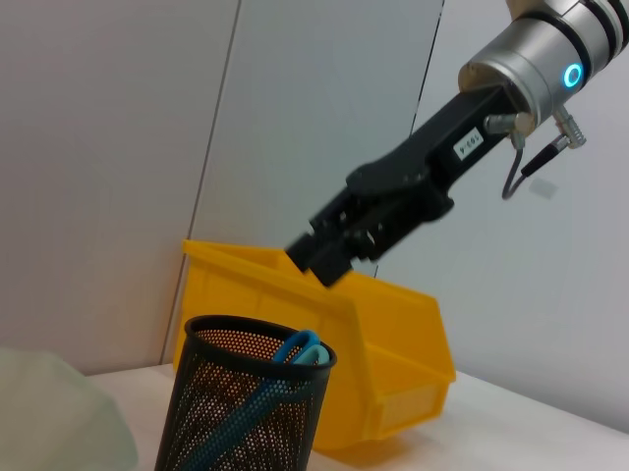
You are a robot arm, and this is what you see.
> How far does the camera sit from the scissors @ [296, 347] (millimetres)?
345 millimetres
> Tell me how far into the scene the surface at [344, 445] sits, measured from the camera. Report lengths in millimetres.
426 millimetres
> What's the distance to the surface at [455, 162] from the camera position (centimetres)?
35.3 centimetres
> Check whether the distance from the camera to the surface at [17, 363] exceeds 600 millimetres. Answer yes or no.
no
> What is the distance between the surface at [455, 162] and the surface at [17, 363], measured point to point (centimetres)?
28.0 centimetres
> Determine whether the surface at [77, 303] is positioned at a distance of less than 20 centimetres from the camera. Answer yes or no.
no
